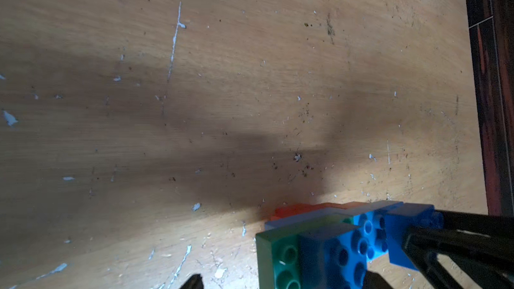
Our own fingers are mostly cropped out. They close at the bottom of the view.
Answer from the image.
Input: I need the approach-axis distance from the fingertips to the green brick at (279, 267). Tell me briefly.
Output: Something like 0.008 m.
